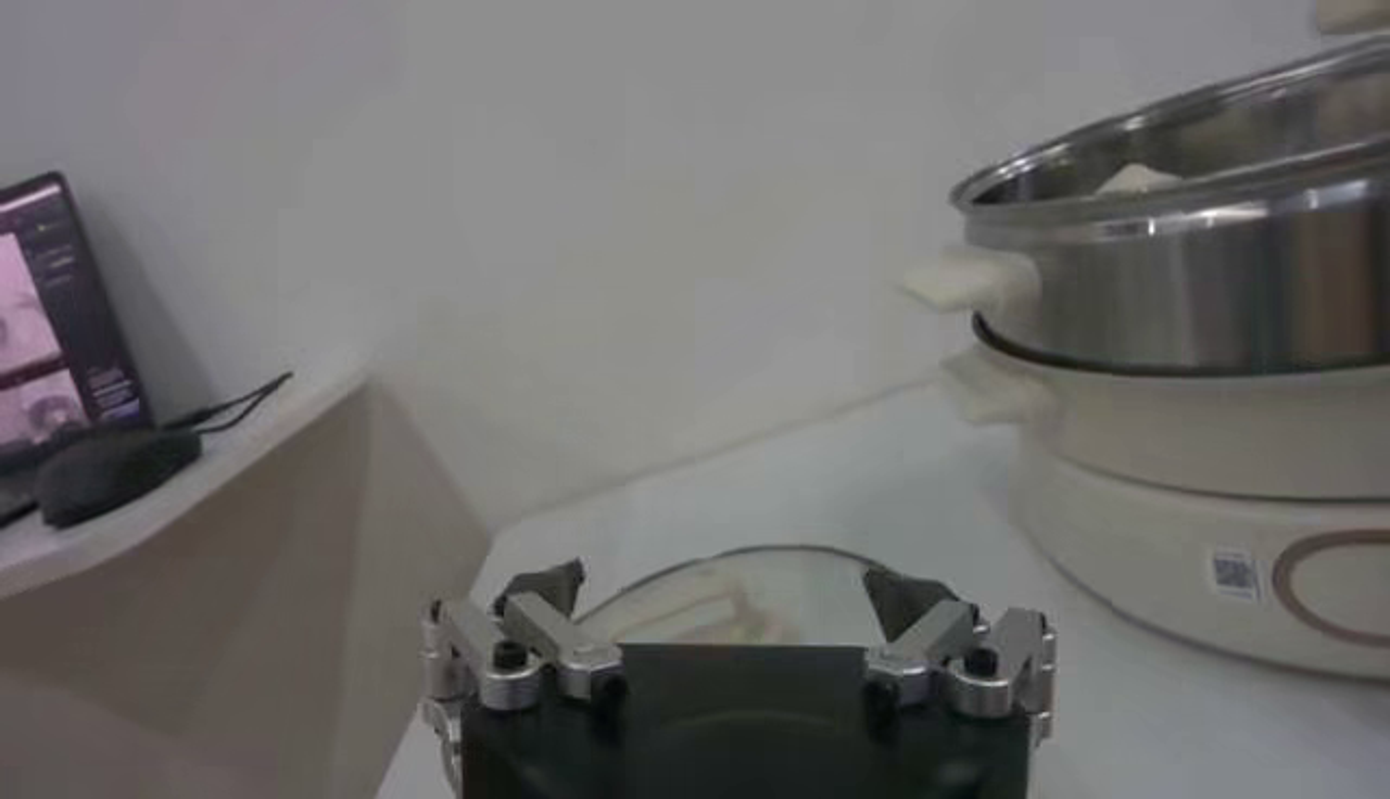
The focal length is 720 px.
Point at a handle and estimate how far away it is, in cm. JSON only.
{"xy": [982, 281], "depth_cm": 31.8}
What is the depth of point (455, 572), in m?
0.765
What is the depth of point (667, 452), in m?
0.728
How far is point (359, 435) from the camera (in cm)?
71.2
